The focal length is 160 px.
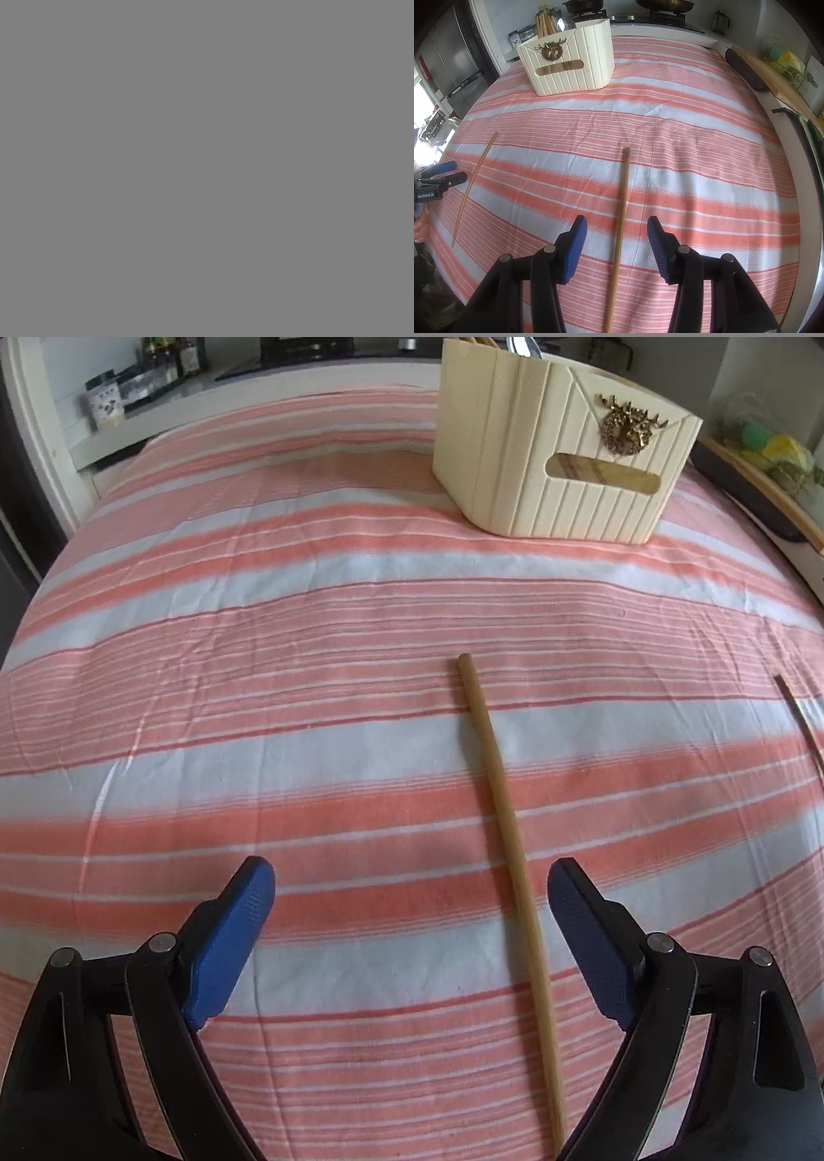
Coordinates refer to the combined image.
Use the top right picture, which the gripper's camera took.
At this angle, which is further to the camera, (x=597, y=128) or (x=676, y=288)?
(x=597, y=128)

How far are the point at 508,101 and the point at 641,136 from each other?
331mm

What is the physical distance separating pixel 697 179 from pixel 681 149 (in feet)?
0.143

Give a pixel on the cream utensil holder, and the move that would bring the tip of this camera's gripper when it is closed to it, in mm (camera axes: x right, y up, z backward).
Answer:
(569, 64), offset (-78, 224, -75)

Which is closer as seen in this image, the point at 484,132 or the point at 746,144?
the point at 746,144

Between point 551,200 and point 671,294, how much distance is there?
0.531 ft

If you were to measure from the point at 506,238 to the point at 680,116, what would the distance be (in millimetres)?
289

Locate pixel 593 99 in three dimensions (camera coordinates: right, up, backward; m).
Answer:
(-0.039, 0.129, -0.240)

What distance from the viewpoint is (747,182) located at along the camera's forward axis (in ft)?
0.506

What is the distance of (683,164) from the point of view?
17.3cm

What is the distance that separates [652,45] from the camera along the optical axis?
373 millimetres

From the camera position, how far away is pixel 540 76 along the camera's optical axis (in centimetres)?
22.4

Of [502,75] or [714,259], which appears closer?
[714,259]

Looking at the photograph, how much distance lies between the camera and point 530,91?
0.286 m

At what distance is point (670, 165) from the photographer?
175 mm

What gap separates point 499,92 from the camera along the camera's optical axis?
0.327 metres

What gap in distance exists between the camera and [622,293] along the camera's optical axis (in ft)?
0.394

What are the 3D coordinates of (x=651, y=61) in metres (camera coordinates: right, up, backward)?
(0.084, 0.282, -0.299)
